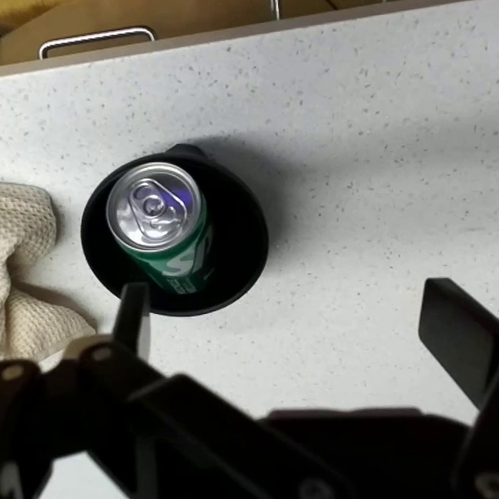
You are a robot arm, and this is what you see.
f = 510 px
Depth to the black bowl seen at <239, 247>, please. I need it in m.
The distance from the camera to the black bowl seen at <239, 247> is 0.352 m.

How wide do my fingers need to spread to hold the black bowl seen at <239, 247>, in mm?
Edge to edge, the black bowl seen at <239, 247> spans 117 mm.

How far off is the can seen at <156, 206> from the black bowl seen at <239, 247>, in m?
Going straight from the black bowl seen at <239, 247> to the can seen at <156, 206> covers 0.087 m.

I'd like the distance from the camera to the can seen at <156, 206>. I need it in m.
The can seen at <156, 206> lies at roughly 0.286 m from the camera.

